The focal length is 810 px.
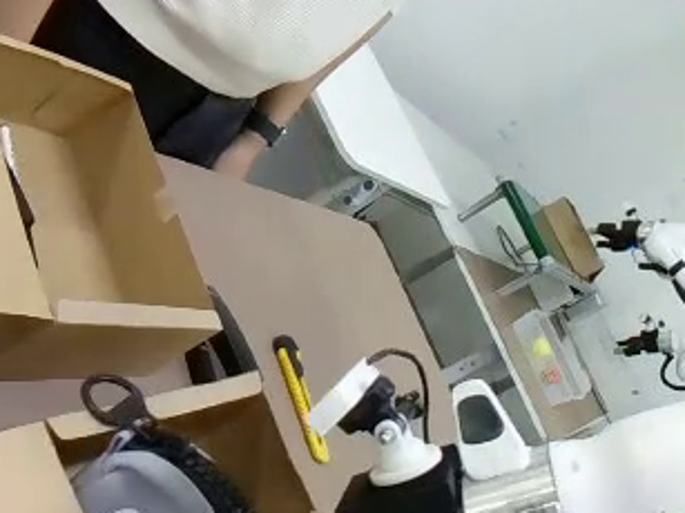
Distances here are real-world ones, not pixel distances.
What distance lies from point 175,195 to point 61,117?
0.606ft

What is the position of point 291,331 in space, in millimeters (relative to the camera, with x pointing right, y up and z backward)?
(-59, -84, -914)

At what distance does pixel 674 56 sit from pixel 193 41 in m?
3.152

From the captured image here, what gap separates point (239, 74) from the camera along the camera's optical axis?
37.54 inches

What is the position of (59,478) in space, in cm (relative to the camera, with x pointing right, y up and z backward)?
(-15.4, -11.6, -40.6)

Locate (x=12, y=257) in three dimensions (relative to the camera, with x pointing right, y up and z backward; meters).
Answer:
(-0.198, 0.003, -0.459)

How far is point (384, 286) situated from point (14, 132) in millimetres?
713

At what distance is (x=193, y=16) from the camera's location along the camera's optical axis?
2.791 feet

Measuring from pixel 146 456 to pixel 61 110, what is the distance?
364 mm

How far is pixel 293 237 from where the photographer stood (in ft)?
3.448

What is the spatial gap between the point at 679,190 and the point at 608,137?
1.379ft

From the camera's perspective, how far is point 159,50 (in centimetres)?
88.6

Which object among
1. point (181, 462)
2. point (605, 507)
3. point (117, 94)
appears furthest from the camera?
point (117, 94)

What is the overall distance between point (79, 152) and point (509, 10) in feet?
8.483

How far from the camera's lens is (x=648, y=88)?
137.52 inches

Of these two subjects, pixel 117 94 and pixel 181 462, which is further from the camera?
pixel 117 94

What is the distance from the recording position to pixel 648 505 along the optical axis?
14.14 inches

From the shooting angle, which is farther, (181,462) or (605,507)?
(181,462)

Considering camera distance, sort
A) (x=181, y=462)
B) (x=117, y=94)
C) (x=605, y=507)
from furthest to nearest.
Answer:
1. (x=117, y=94)
2. (x=181, y=462)
3. (x=605, y=507)

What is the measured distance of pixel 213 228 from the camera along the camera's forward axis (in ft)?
2.894

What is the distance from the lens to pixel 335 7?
34.99 inches

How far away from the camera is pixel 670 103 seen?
3.426m
